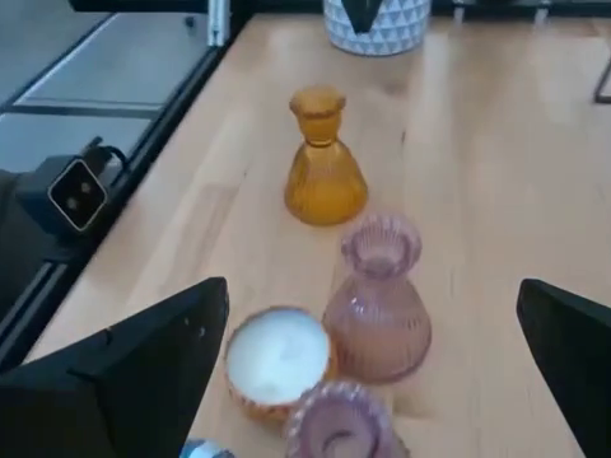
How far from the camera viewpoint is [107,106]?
211.1 centimetres

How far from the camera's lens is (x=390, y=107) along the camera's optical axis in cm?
42.1

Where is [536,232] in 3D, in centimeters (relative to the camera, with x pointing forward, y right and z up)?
(29.7, 17.3, -0.2)

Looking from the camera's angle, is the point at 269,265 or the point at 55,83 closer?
the point at 269,265

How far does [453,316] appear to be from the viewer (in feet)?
0.857

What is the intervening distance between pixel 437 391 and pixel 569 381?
0.162m

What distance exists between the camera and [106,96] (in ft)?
7.153

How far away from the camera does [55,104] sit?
216.7 cm

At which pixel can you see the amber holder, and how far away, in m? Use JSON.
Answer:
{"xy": [321, 160], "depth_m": 0.306}

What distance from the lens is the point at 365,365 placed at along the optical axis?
0.774 feet

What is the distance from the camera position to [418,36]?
0.490m

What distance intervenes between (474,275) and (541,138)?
178 mm

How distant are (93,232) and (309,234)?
0.169m

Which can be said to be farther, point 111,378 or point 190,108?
point 190,108

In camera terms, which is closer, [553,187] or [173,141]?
[553,187]

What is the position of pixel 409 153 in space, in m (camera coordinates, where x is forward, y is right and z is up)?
(0.371, 0.094, 0.069)

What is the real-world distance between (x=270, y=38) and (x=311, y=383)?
1.549ft

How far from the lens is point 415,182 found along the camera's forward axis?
0.346 meters
